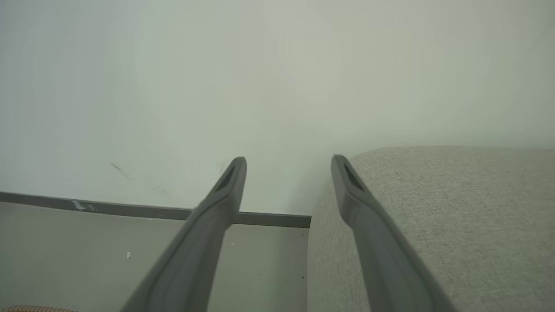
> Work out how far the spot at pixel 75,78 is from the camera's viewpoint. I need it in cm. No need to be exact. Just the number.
32
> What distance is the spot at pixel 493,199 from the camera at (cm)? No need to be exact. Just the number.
18
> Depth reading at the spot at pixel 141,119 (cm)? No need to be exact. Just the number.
36
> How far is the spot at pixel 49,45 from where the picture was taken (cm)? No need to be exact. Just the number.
30
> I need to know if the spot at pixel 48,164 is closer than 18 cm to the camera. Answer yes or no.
No.
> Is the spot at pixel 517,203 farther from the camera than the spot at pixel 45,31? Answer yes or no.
No.
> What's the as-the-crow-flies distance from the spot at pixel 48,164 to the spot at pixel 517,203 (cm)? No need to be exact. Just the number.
66
